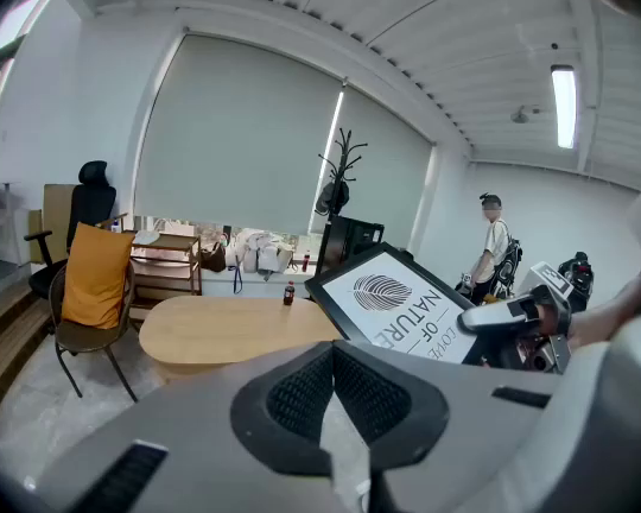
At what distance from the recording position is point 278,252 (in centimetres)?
171.2

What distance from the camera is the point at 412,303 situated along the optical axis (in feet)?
0.674

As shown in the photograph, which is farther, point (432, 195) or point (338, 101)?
point (432, 195)

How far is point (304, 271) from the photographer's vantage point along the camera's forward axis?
6.276 ft

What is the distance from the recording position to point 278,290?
1.787 meters

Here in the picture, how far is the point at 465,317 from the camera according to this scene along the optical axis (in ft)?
0.550

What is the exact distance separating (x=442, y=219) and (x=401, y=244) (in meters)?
0.836

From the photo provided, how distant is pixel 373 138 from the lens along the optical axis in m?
1.821

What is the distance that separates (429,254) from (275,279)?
239.2cm

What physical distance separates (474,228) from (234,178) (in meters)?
3.513

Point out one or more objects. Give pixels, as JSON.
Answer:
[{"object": "person", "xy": [494, 246]}]

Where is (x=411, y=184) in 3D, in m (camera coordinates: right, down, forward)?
(1.307, -1.036, 2.294)

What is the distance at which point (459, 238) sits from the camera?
8.555 feet

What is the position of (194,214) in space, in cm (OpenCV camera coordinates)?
(-116.8, -38.0, 144.4)

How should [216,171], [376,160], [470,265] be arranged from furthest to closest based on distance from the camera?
[470,265], [376,160], [216,171]

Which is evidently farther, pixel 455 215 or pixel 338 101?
pixel 455 215

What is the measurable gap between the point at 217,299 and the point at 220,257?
0.602 m

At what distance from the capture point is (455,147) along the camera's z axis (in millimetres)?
2163
